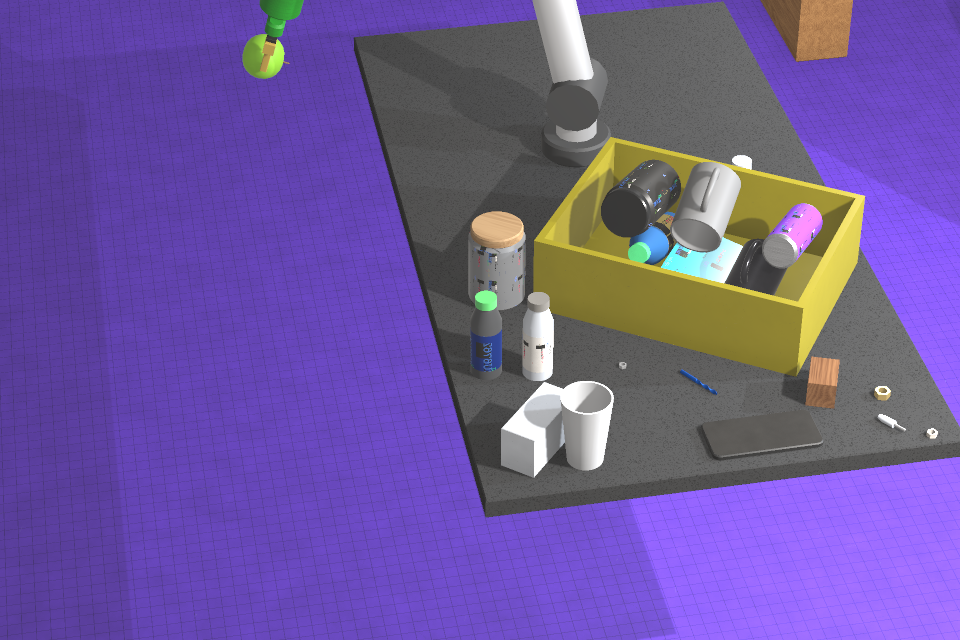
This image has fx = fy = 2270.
which is deeper the mug @ x=705, y=207 or the spot at pixel x=290, y=80
Answer in a sentence. Depth comparison of the mug @ x=705, y=207 and the spot at pixel x=290, y=80: the farther is the spot at pixel x=290, y=80.
Out of the spot at pixel x=116, y=598 and the bottle @ x=486, y=337, which one is the farther away? Answer in a sentence. Seen from the camera, of the spot at pixel x=116, y=598 and the bottle @ x=486, y=337 the further one is the spot at pixel x=116, y=598.
Please determine how far apart the bottle @ x=486, y=337 and the mug @ x=705, y=207 are. Answer in a sentence. Measured in 3D, the distance from the bottle @ x=486, y=337 to the mug @ x=705, y=207 is 0.39 m.
If you measured straight from the spot at pixel x=290, y=80 to the spot at pixel x=317, y=615 with a ruler, what would you get? Answer in a sentence. The Euclidean distance from the spot at pixel x=290, y=80 to the spot at pixel x=317, y=615 measures 1.72 m.
How far away from the viewer does the spot at pixel x=64, y=1 sit? Answer in a sentence. The spot at pixel x=64, y=1 lies at roughly 5.43 m from the camera.
Give me the range from the camera to the spot at pixel x=717, y=460. Answer in a sentence. The camera sees the spot at pixel x=717, y=460 at a depth of 3.04 m.
What is the depth value of the spot at pixel x=317, y=615? Answer in a sentence. The depth of the spot at pixel x=317, y=615 is 3.77 m.
From the camera, how far is the spot at pixel x=156, y=147? Answer in a sentence. The distance from the camera to the spot at pixel x=156, y=147 is 4.92 m.
